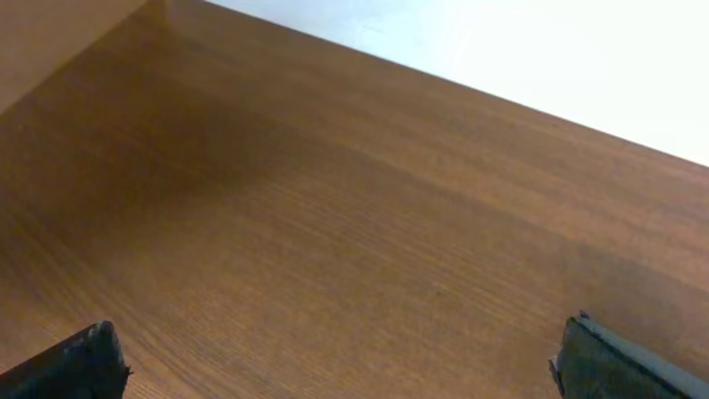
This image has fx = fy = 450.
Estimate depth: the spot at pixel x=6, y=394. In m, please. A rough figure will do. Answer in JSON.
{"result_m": 0.06}
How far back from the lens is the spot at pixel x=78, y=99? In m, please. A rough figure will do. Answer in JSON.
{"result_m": 0.53}
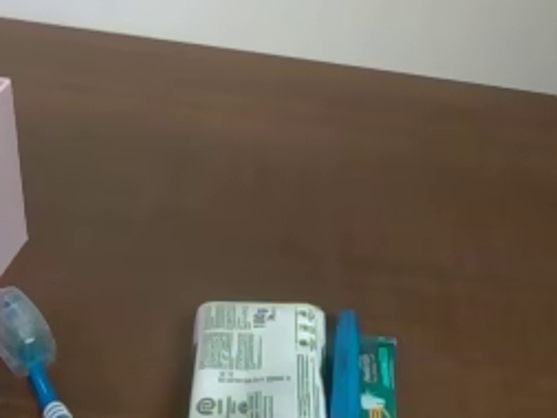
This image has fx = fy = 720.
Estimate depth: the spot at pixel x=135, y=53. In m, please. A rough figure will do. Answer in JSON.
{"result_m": 0.59}
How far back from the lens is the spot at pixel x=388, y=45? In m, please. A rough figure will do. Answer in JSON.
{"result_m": 0.60}
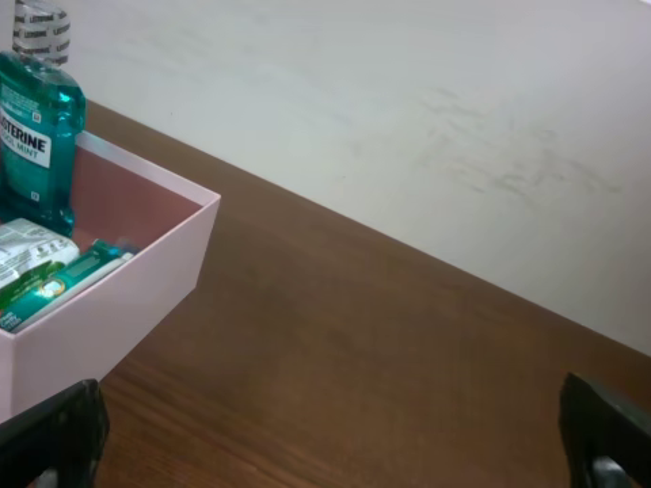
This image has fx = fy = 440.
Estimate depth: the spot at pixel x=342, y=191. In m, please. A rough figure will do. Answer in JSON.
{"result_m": 0.63}
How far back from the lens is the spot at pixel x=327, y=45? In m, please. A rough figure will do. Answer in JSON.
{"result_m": 0.55}
